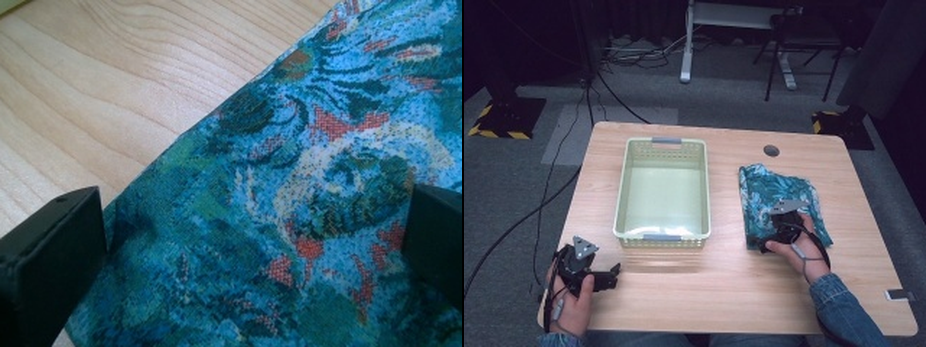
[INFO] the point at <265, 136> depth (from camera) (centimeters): 8.8
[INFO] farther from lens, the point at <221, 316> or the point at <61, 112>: point at <61, 112>
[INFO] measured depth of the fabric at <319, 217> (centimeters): 8.5
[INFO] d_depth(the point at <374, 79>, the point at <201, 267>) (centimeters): 2.4
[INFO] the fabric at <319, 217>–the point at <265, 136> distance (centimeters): 2.6
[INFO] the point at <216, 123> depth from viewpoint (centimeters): 8.0
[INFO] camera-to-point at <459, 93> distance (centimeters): 9.8
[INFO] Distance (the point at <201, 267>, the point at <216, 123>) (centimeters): 3.6
